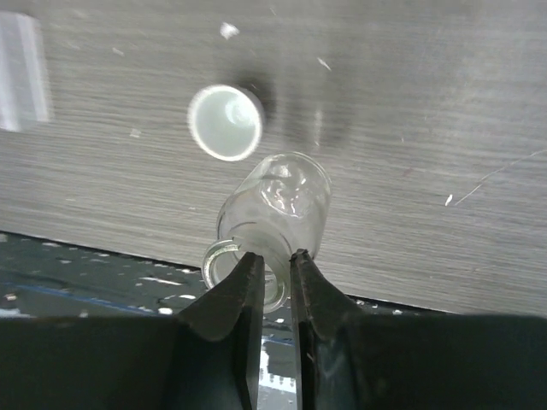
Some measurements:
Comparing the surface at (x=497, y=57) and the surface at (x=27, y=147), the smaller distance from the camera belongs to the surface at (x=497, y=57).
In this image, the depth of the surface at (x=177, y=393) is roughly 41 millimetres.
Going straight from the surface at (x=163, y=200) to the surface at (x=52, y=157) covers 102 millimetres.
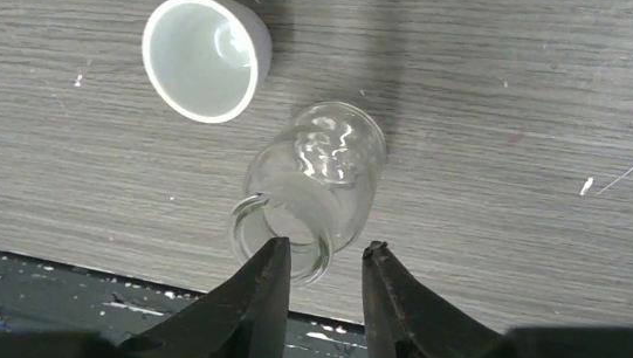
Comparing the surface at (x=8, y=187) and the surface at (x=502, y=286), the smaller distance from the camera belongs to the surface at (x=502, y=286).
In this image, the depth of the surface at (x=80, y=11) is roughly 231 millimetres.
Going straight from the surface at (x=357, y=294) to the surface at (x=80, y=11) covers 186 millimetres.
